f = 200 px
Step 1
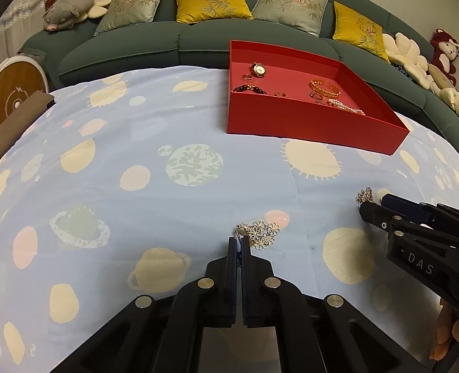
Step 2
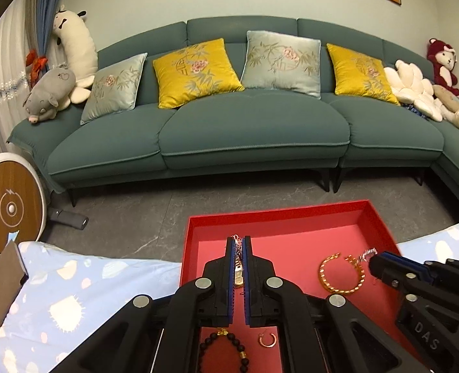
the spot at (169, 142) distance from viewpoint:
67 cm
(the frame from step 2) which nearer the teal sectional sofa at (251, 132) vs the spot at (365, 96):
the teal sectional sofa at (251, 132)
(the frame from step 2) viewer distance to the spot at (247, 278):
9 cm
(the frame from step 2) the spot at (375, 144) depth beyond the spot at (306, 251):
38 cm
